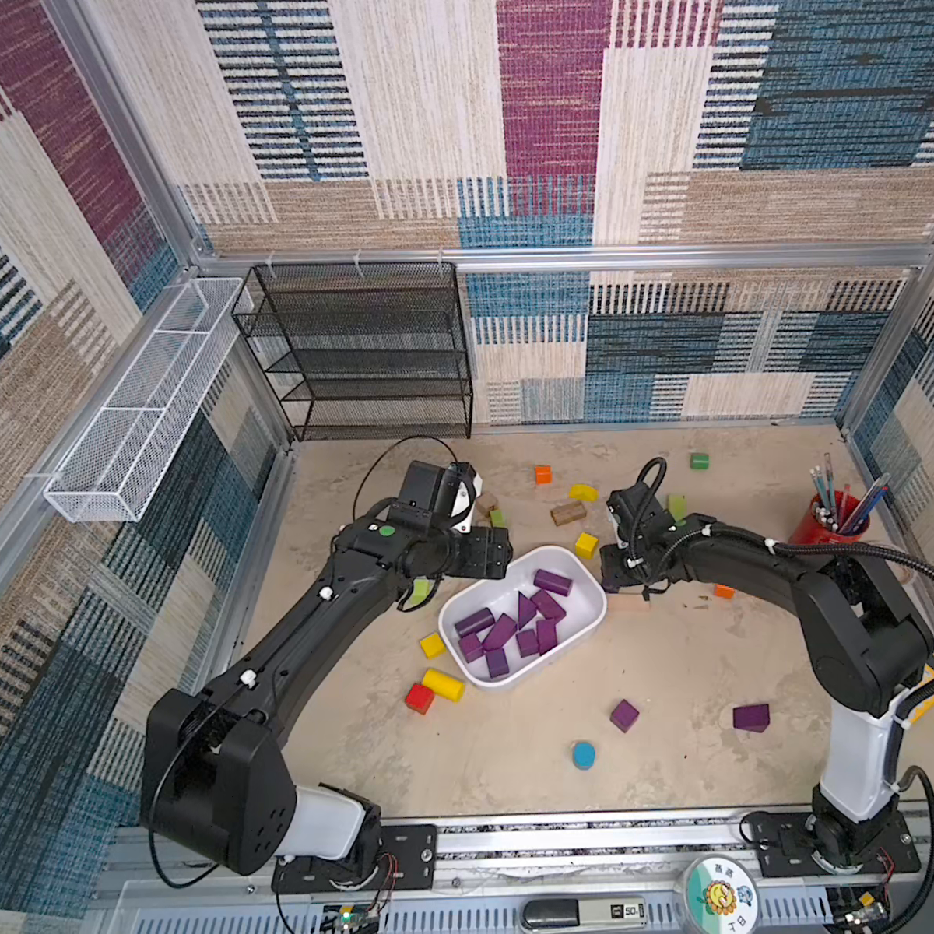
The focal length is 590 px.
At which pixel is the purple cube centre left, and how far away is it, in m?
(471, 647), 0.905 m
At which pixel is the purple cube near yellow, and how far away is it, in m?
(527, 640), 0.917 m
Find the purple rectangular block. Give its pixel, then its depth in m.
(503, 628), 0.935 m
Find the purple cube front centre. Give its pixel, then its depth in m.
(624, 714), 0.846 m
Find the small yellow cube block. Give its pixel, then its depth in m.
(431, 647), 0.911 m
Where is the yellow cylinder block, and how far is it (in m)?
(449, 688), 0.872 m
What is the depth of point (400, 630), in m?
0.956
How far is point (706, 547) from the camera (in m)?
0.671
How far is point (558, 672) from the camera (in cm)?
90.6
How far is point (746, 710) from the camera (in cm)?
86.8
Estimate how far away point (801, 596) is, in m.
0.523
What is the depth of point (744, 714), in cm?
86.7
